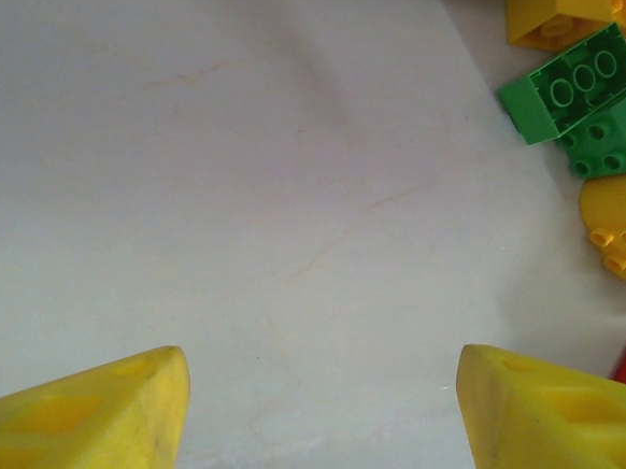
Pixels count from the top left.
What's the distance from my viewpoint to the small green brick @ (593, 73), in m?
Somewhere near 0.196 metres.
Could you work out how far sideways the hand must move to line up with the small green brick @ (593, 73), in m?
Approximately 0.127 metres right.
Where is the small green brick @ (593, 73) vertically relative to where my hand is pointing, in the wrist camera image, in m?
It's 0.045 metres up.
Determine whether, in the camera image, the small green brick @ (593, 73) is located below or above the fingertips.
The small green brick @ (593, 73) appears above the fingertips in the camera image.
